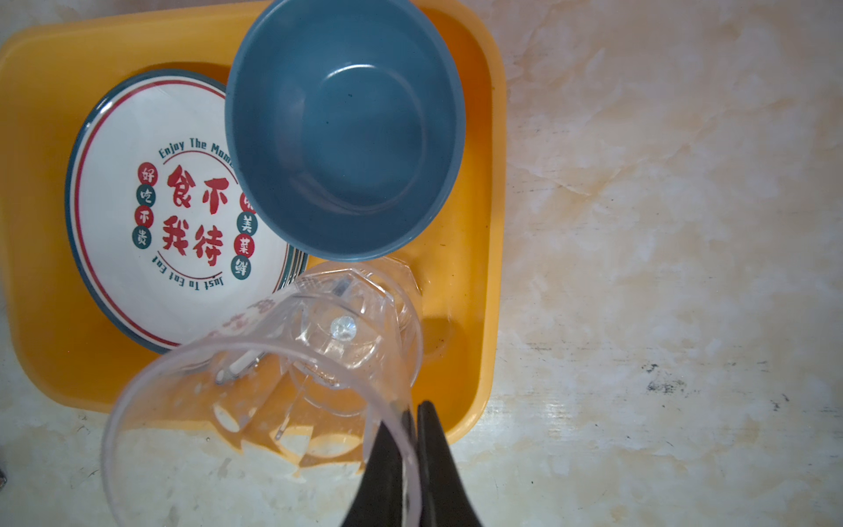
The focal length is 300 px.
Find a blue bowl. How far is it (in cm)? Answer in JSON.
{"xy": [347, 105], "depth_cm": 17.1}
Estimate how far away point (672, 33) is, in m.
0.202
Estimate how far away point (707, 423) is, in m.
0.222
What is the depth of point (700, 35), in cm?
20.0
